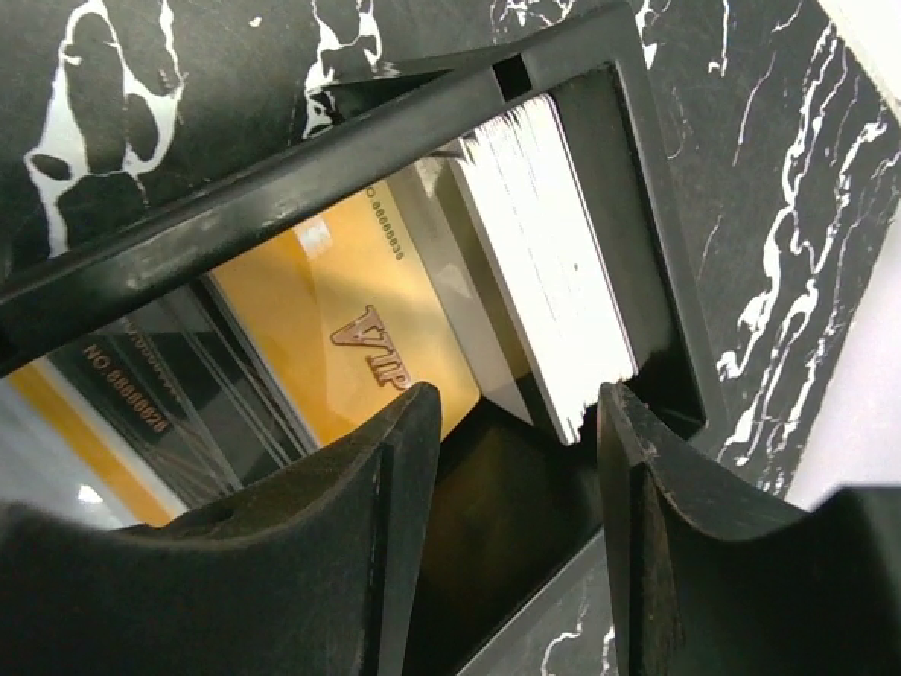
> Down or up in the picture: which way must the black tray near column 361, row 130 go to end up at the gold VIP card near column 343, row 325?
down
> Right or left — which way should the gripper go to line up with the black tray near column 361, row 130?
left
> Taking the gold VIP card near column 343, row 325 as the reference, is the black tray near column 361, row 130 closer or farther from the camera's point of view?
closer
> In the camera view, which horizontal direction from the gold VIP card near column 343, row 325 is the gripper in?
right
